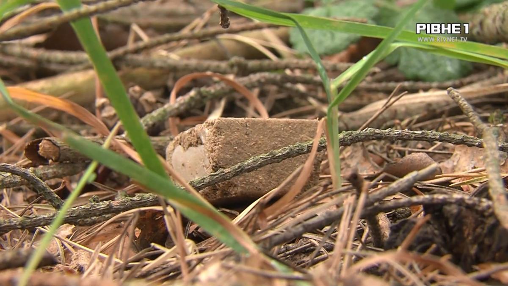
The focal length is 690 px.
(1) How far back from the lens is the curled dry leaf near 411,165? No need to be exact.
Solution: 39 centimeters
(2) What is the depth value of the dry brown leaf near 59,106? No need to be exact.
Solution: 32 centimeters
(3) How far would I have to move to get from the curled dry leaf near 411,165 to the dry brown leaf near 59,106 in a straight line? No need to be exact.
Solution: 20 centimeters
